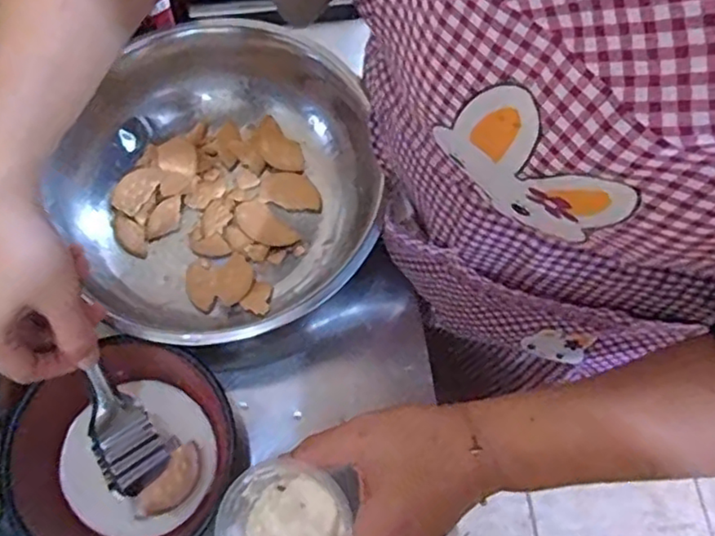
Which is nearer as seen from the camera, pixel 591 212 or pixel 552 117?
pixel 552 117

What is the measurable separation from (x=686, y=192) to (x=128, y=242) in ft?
1.377

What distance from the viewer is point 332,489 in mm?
357

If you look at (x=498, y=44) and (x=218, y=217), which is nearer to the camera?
(x=498, y=44)

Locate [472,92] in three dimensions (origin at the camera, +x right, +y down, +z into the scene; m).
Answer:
(0.037, -0.058, 0.214)

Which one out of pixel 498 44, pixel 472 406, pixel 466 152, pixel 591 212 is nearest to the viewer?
pixel 498 44

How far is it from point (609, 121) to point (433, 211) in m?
0.216

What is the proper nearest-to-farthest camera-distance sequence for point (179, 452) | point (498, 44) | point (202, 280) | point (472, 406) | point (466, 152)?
point (498, 44)
point (466, 152)
point (472, 406)
point (179, 452)
point (202, 280)

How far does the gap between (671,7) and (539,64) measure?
0.042 meters

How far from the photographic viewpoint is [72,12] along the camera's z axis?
287mm

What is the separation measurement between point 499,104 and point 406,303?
0.303 meters

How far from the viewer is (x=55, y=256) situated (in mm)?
312

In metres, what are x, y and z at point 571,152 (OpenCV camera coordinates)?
(0.062, -0.034, 0.194)

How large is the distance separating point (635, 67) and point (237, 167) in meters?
0.406

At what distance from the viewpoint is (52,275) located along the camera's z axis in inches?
12.36

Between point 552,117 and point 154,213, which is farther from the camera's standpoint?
point 154,213

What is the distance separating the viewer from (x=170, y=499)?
40.0 cm

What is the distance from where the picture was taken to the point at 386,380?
48.3 cm

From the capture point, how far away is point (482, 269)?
1.304 ft

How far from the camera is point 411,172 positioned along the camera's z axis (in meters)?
0.396

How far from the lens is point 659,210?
0.658 feet

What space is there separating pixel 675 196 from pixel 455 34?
80 mm

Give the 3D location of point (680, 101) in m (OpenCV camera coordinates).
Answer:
(0.076, -0.040, 0.161)
